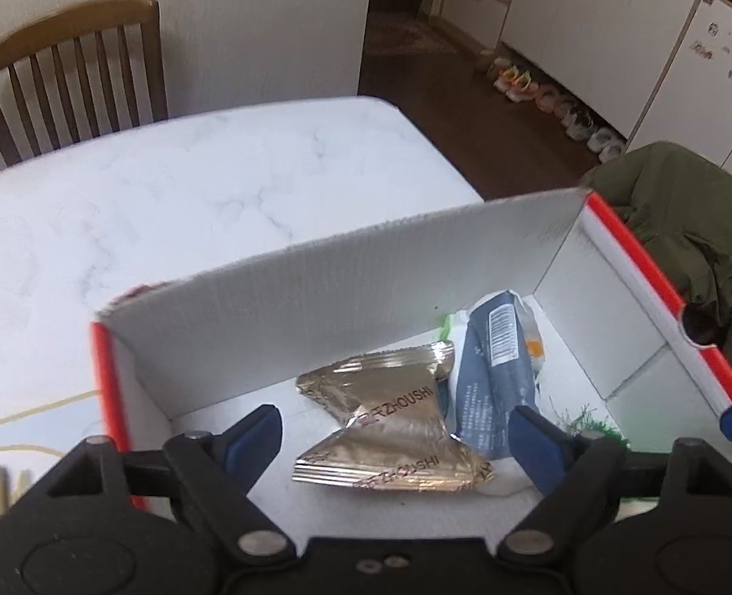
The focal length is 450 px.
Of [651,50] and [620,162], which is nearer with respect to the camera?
[620,162]

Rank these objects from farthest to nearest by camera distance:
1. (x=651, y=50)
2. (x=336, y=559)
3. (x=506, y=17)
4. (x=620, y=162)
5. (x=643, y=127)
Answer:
(x=506, y=17), (x=643, y=127), (x=651, y=50), (x=620, y=162), (x=336, y=559)

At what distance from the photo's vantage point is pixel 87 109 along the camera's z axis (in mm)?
834

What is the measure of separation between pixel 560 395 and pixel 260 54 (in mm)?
1109

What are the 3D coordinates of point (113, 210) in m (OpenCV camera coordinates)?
(-0.222, -0.077, 0.348)

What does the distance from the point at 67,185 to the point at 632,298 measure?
18.94 inches

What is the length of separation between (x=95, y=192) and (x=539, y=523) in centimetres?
42.9

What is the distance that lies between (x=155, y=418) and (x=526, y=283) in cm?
25.6

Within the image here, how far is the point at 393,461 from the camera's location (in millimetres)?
206

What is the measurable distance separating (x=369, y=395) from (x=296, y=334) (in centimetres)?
5.3

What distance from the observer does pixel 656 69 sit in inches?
53.85

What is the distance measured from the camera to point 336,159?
40.8 centimetres

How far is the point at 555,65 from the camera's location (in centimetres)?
186.4

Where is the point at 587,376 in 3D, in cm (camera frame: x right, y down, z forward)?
(15.8, 5.6, 29.2)

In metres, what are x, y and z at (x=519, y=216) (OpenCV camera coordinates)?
(0.086, -0.046, 0.242)

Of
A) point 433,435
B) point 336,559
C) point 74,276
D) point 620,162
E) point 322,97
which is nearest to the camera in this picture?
point 336,559

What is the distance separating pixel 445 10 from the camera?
97.47 inches

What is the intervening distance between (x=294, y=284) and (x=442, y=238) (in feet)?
0.262

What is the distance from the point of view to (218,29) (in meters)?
0.933

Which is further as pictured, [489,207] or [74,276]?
[74,276]

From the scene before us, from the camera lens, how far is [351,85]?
4.081 feet

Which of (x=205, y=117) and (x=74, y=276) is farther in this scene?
(x=205, y=117)

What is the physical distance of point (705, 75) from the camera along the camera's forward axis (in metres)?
1.176
